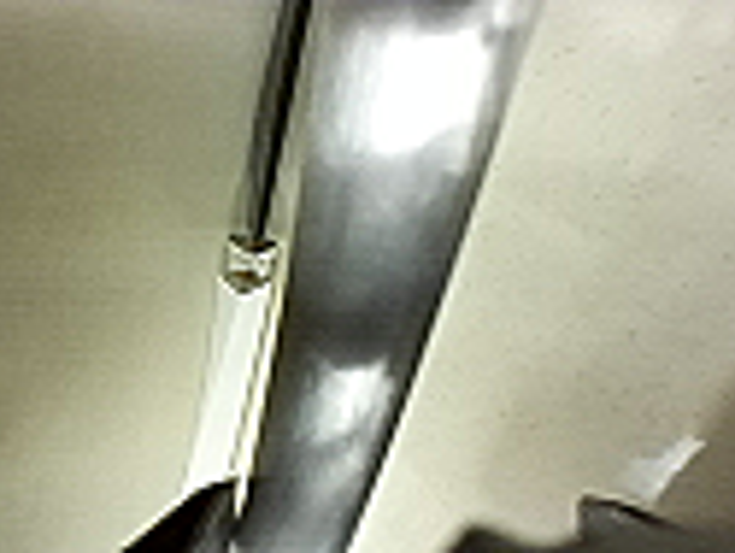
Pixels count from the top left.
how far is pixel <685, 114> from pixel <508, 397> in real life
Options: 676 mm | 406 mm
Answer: 406 mm
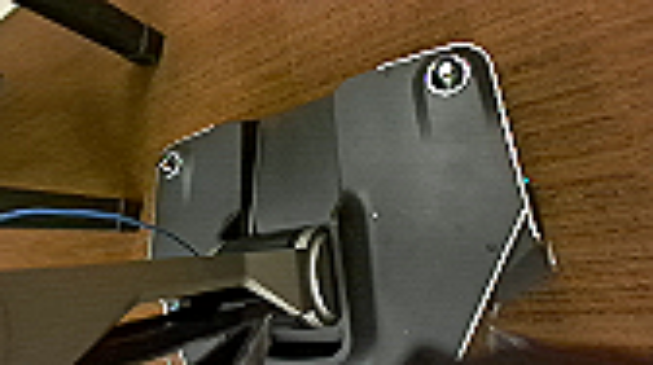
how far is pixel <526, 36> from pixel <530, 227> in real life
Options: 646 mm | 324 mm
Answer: 324 mm
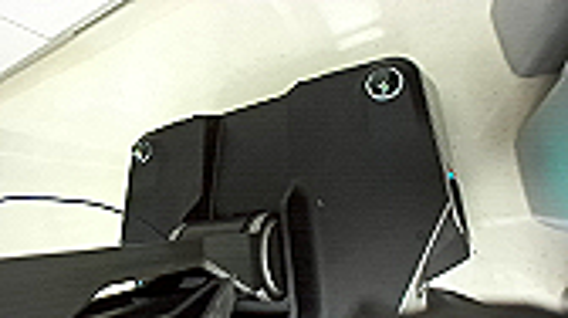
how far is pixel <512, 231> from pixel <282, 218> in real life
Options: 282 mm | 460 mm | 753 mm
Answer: 460 mm
